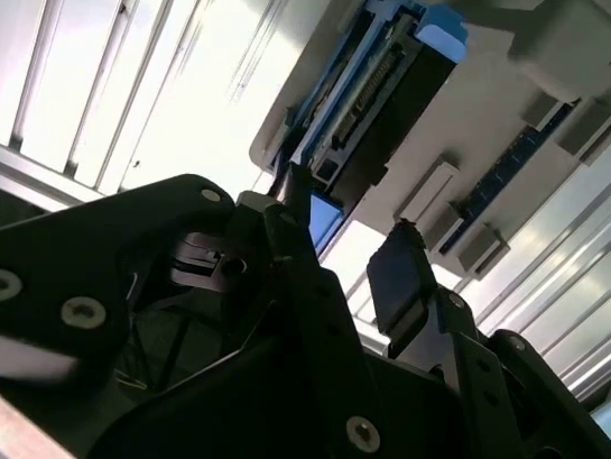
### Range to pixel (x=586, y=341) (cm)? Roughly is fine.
The camera is separated from pixel (x=586, y=341) by 41 cm.

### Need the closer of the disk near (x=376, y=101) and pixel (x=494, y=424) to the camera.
Of the disk near (x=376, y=101) and pixel (x=494, y=424), the camera is closer to pixel (x=494, y=424).

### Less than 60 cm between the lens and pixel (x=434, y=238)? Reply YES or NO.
YES

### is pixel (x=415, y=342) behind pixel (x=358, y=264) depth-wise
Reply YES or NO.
NO

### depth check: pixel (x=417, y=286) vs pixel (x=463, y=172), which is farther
In terms of distance to the camera, between pixel (x=417, y=286) and pixel (x=463, y=172) the larger belongs to pixel (x=463, y=172).

